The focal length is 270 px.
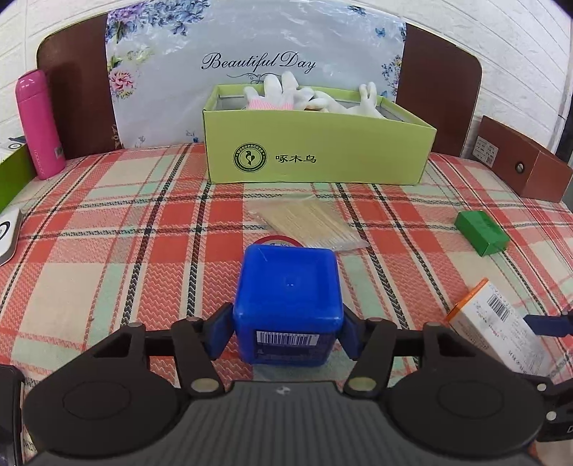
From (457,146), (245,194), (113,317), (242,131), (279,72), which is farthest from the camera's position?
(457,146)

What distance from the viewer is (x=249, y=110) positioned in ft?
0.782

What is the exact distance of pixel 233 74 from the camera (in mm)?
341

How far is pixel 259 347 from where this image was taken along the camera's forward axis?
127 mm

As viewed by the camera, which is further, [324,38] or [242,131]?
[324,38]

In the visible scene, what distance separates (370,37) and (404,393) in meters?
0.465

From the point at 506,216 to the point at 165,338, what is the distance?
0.477 m

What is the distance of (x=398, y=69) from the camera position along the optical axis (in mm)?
357

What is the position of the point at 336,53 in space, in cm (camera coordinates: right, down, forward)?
(8.4, -29.7, 33.4)

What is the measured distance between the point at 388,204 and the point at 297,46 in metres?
0.273

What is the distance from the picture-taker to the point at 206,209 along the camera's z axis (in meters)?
0.260

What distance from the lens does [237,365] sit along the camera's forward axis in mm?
152

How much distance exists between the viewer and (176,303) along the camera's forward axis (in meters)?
0.182

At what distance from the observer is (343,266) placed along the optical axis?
0.218 meters

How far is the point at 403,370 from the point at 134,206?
29.2cm

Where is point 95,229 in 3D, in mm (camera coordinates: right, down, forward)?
(-194, -14, 226)

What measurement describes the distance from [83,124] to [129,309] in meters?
0.385

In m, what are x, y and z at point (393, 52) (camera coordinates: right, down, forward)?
(0.186, -0.320, 0.335)

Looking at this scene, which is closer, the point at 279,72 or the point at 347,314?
the point at 347,314

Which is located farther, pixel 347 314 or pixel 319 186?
pixel 319 186

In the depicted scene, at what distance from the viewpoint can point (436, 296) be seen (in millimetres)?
200

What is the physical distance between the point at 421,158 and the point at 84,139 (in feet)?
1.790

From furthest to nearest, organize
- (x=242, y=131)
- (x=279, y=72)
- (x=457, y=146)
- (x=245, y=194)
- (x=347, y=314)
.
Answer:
(x=457, y=146)
(x=279, y=72)
(x=245, y=194)
(x=242, y=131)
(x=347, y=314)
